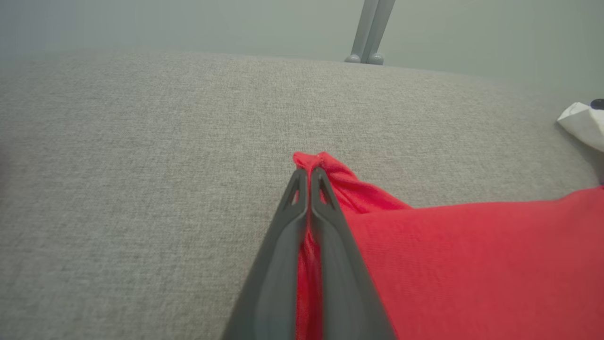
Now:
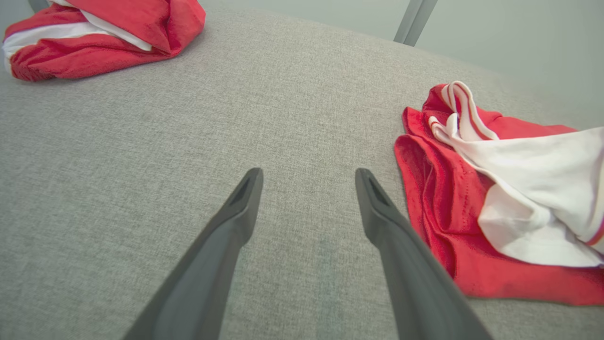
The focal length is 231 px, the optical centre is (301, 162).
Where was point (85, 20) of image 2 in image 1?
out of view
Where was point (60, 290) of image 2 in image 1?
out of view
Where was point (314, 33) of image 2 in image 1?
[235, 107]
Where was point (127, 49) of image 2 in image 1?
out of view
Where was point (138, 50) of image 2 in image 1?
out of view
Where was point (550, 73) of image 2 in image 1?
[536, 47]
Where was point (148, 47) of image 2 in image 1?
out of view
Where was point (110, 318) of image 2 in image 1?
out of view
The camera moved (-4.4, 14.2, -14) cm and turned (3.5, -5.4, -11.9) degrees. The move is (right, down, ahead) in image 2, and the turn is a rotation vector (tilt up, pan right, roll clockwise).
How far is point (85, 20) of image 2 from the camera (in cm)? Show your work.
In image 1: out of view, so can't triangulate
Depth ~ 19.2 cm
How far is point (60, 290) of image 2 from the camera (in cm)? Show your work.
In image 1: out of view, so can't triangulate
Depth ~ 10.6 cm
